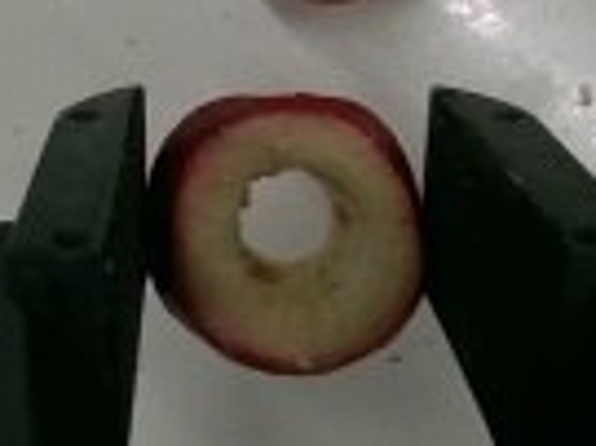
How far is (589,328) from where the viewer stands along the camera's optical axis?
7.4cm

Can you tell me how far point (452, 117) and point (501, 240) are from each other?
1.5 centimetres

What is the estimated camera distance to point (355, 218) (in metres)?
0.083

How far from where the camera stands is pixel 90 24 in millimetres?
138

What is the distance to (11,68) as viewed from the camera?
0.459 feet

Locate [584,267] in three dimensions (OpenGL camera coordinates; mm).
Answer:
(20, -3, -71)

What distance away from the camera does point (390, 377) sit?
0.134 meters

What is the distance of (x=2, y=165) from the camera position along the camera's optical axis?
0.461ft

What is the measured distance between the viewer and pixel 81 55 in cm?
13.8

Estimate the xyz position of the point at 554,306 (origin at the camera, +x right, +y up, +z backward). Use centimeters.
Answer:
(1.9, -0.6, -7.4)

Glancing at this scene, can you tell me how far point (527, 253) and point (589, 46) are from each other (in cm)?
6.0

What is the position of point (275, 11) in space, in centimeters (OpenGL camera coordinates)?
(-0.3, 3.0, -13.4)

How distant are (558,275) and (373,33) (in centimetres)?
6.6

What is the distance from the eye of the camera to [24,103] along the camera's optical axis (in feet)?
0.458

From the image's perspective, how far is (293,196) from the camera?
0.129 meters
